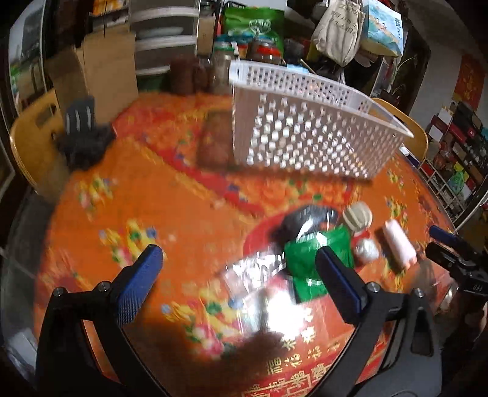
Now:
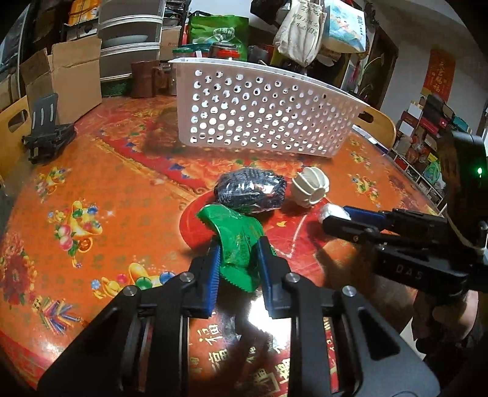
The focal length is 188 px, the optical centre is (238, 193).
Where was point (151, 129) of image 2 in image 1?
[199, 137]
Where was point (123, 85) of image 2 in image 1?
[160, 80]
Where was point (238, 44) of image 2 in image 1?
[274, 37]
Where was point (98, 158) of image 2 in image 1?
[148, 171]
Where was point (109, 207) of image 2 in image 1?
[169, 230]
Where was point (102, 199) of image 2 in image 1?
[160, 221]
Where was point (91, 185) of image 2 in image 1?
[144, 203]
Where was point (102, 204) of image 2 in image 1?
[162, 227]
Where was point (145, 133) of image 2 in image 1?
[193, 143]
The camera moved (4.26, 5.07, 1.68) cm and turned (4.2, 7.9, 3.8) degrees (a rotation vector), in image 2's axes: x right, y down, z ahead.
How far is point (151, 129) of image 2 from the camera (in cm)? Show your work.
In image 1: (199, 137)
Lens distortion: too large to triangulate
Depth: about 33.0 cm
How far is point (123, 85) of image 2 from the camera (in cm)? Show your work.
In image 1: (160, 80)
Lens distortion: too large to triangulate
Depth: about 49.2 cm
